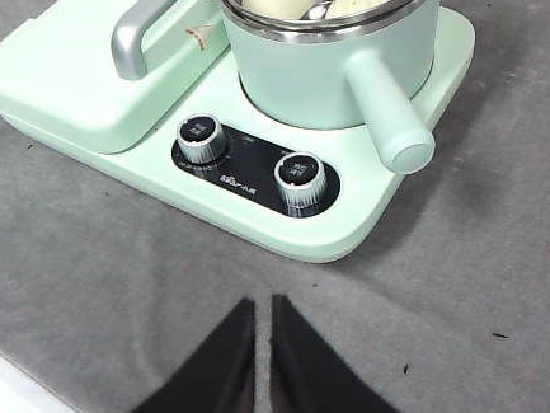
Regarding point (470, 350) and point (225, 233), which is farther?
point (225, 233)

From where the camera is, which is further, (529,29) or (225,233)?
(529,29)

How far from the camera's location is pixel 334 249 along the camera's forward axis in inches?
14.50

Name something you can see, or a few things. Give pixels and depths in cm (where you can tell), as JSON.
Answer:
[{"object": "ridged bun", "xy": [358, 0]}, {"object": "small steamer", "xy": [333, 28], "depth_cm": 34.4}]

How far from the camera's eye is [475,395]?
349 mm

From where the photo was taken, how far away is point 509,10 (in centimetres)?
54.7

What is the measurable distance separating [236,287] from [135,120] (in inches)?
5.75

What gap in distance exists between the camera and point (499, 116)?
1.551 ft

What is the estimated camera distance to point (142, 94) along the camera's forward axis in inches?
16.75

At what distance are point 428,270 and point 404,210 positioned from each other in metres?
0.052

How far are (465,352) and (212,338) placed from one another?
0.985ft

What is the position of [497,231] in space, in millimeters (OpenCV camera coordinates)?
(157, 18, 412)

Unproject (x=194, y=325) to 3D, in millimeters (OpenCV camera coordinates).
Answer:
(-56, 83, 401)

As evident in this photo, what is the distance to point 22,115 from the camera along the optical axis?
1.520 ft

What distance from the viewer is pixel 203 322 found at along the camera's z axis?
1.319 feet

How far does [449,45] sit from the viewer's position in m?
0.449

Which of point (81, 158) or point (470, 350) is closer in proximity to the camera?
point (470, 350)

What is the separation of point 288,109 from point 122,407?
229 millimetres
